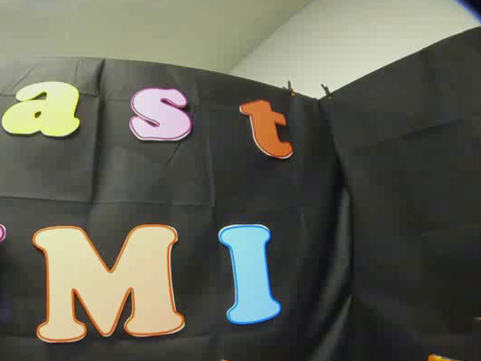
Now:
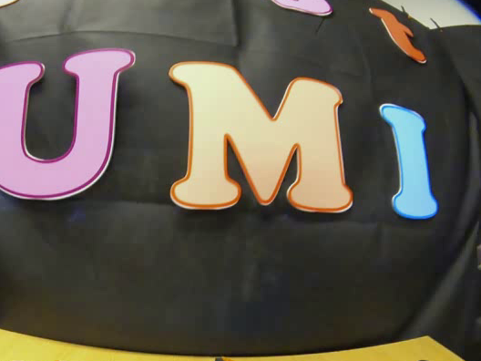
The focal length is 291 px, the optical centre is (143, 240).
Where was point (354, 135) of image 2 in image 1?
[189, 265]
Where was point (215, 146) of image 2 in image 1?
[65, 298]
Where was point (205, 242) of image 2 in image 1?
out of view
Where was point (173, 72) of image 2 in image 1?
[35, 239]
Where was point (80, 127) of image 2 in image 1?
out of view
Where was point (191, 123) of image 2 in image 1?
[48, 282]
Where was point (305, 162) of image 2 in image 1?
[138, 301]
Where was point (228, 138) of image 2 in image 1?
[74, 291]
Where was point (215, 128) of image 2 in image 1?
[65, 284]
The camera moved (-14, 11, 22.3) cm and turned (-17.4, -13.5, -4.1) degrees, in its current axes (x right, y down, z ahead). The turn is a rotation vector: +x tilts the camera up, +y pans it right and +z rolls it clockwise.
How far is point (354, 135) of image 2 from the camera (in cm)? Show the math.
Same point in image 1: (189, 265)
Lens distortion: too large to triangulate
Estimated depth ≈ 41.3 cm
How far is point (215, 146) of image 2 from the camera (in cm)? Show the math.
Same point in image 1: (65, 298)
Lens distortion: too large to triangulate
Estimated depth ≈ 43.5 cm
